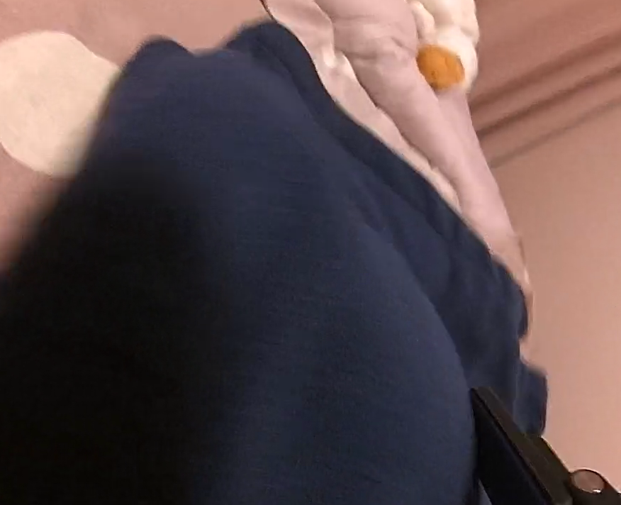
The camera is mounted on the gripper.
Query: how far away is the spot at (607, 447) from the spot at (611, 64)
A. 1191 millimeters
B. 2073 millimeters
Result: A
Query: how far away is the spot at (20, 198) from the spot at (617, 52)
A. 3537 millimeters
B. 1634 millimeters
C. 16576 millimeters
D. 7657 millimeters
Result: B
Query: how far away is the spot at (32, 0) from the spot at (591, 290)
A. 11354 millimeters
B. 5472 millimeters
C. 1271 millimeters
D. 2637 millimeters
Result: C
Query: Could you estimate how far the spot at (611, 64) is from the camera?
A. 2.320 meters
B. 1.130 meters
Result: B
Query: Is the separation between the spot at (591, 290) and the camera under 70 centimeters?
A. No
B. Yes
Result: A
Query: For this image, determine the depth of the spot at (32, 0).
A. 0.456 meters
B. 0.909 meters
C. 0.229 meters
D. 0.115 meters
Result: D
